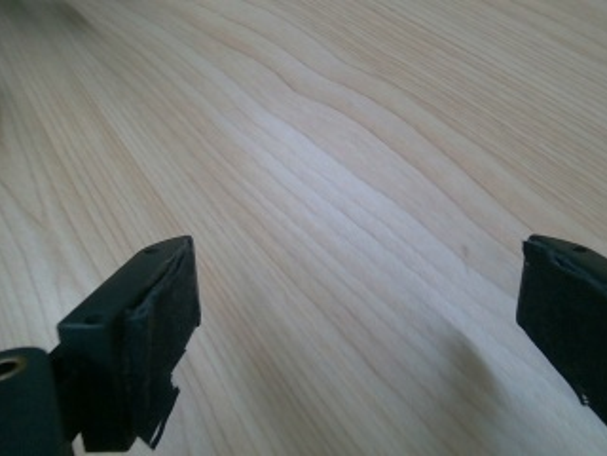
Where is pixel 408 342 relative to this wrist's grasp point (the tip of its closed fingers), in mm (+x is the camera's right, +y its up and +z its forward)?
(16, -24, 4)

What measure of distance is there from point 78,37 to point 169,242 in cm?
16.5

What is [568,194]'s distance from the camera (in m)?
0.14

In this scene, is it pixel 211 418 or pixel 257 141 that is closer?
pixel 211 418

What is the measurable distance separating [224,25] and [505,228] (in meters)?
0.16

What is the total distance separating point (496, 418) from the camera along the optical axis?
4.09 inches

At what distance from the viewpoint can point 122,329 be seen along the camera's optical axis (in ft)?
0.21

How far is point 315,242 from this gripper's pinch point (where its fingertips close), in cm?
2.5

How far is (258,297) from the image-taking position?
0.13 meters

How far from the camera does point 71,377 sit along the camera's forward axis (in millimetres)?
63

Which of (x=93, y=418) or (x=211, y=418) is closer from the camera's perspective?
(x=93, y=418)

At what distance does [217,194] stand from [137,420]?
90 mm

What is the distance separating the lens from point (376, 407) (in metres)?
0.11

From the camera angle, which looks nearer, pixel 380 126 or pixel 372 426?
pixel 372 426

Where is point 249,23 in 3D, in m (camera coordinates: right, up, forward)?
(-0.026, 0.098, 0.198)

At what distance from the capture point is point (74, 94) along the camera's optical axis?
7.10 inches

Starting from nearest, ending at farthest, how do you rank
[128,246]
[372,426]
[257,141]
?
[372,426]
[128,246]
[257,141]

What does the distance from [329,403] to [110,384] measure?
6.2cm

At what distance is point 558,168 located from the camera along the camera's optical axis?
0.470 feet

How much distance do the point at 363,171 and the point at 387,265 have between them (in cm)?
3.7

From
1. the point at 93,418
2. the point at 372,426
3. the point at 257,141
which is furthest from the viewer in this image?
the point at 257,141

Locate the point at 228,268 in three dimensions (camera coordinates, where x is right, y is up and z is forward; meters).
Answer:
(-0.023, -0.013, 0.131)

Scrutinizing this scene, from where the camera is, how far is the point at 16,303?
0.13m

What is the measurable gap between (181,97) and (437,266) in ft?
0.41

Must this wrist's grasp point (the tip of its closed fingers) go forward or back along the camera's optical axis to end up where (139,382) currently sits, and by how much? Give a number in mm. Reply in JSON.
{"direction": "back", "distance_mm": 45}

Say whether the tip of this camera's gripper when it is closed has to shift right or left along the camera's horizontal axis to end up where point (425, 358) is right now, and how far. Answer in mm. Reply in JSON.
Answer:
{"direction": "right", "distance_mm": 20}

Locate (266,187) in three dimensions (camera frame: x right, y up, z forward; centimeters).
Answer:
(-1.3, 1.4, 14.7)
